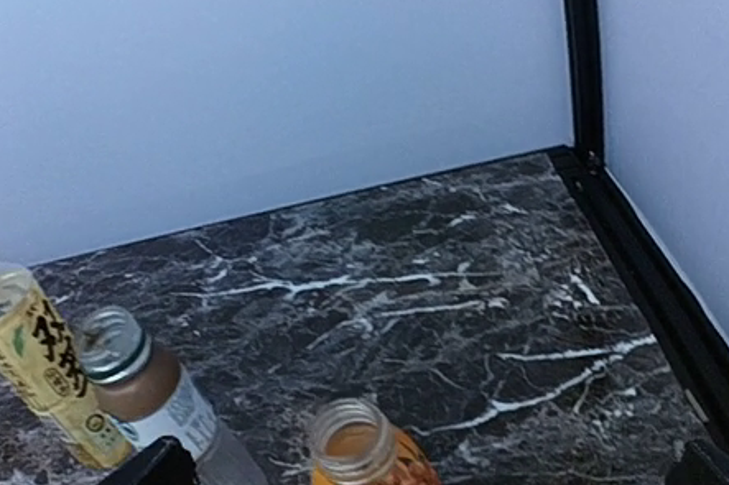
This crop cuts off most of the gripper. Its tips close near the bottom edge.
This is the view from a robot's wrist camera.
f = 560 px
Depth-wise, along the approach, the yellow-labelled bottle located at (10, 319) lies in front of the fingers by 147 mm.
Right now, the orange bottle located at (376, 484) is 167 mm from the gripper tips.
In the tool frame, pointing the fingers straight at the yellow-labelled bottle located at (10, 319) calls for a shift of 255 mm left and 97 mm down.
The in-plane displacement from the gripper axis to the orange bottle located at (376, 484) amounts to 27 mm left and 136 mm down.
